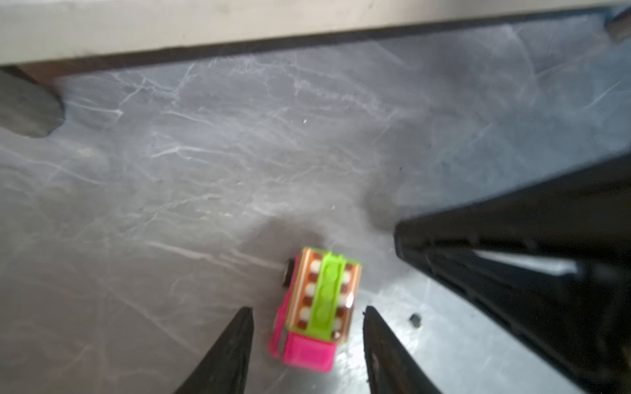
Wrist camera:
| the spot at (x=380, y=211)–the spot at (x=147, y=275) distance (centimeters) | 12.6 |
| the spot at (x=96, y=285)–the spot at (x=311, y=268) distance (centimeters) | 10.0 |
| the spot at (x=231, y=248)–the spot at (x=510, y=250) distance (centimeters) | 11.3 |
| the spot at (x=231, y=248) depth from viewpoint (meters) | 0.115 |
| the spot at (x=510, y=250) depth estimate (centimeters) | 6.9 |
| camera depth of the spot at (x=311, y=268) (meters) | 0.086 |
